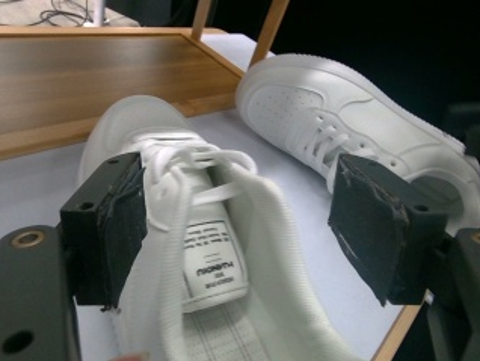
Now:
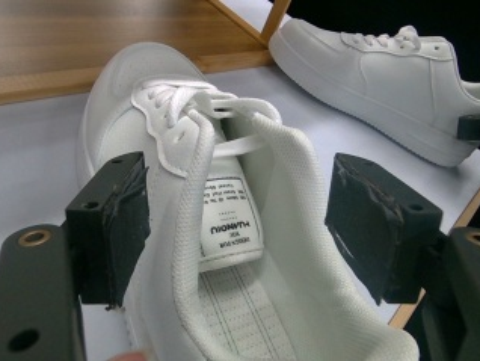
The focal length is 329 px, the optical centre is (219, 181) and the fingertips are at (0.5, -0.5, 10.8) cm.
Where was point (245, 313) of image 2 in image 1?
[233, 349]
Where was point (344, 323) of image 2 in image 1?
[320, 356]
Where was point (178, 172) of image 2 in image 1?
[162, 227]
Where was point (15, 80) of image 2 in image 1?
[17, 136]
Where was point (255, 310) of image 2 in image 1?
[243, 345]
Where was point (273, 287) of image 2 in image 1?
[260, 322]
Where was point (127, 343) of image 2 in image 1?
out of view
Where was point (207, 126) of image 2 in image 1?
[188, 179]
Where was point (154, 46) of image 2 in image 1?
[145, 98]
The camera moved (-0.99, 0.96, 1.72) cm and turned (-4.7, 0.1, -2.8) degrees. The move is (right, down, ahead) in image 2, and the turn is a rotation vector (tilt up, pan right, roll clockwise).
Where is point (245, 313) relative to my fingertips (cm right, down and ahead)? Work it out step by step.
Match in image 1: (233, 349)
Lens distortion: small
Corrected for the turn = (233, 349) rotated by (4.7, -0.1, 2.8) degrees = (225, 317)
Parallax in x = 225 - 245 = -20 px
Pixels from centre = 225 - 219 = 6 px
Depth = (focal length * move right - pixels from centre * move ahead) / parallax = (329 * (-0.99) - 6 * 1.72) / (-20) = (-325.71 - 10.32) / (-20) = -336.03 / (-20) = 16.8 cm
Right of the camera = (x - centre x) * depth / focal length = (245 - 219) * 16.8 / 329 = 1.3 cm
Down from the camera = (y - centre y) * depth / focal length = (313 - 181) * 16.8 / 329 = 6.7 cm
From the fingertips = (right, down, depth) - fingertips = (1.3, 6.7, 16.8) - (0.5, -0.5, 10.8) = (0.8, 7.2, 6.0) cm
Between the fingers? no
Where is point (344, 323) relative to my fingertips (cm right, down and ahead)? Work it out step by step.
Match in image 1: (320, 356)
Lens distortion: small
Corrected for the turn = (320, 356) rotated by (4.7, -0.1, 2.8) degrees = (308, 327)
Parallax in x = 308 - 344 = -36 px
Pixels from centre = 308 - 219 = 89 px
Depth = (focal length * move right - pixels from centre * move ahead) / parallax = (329 * (-0.99) - 89 * 1.72) / (-36) = (-325.71 - 153.08) / (-36) = -478.79 / (-36) = 13.3 cm
Right of the camera = (x - centre x) * depth / focal length = (344 - 219) * 13.3 / 329 = 5.1 cm
Down from the camera = (y - centre y) * depth / focal length = (323 - 181) * 13.3 / 329 = 5.7 cm
From the fingertips = (right, down, depth) - fingertips = (5.1, 5.7, 13.3) - (0.5, -0.5, 10.8) = (4.6, 6.2, 2.5) cm
Between the fingers? no
